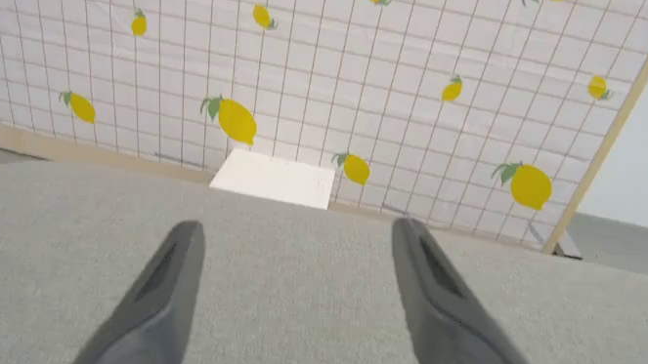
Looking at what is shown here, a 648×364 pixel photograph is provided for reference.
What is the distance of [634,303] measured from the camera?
17.09 inches

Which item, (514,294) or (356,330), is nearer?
(356,330)

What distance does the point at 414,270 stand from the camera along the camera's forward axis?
0.309 feet

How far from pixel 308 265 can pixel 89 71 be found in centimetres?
77.6

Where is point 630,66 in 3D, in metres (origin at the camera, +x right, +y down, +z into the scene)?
(0.506, -0.191, 0.834)

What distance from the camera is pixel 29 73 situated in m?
0.95

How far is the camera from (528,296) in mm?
407

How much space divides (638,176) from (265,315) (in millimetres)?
1089

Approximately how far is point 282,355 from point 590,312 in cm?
26.5

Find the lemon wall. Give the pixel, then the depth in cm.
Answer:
[291, 41], 86.8 cm

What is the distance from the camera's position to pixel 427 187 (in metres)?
0.98

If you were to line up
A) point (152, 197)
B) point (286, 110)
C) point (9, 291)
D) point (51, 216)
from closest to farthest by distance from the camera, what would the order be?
point (9, 291)
point (51, 216)
point (152, 197)
point (286, 110)

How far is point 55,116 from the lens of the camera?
0.99 metres

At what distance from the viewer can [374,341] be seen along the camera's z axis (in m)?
0.33

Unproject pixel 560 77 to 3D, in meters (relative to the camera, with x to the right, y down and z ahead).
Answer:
(0.401, -0.178, 0.854)

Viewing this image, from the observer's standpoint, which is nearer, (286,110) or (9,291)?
(9,291)

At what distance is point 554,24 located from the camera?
2.677 ft

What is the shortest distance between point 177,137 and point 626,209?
3.405 feet
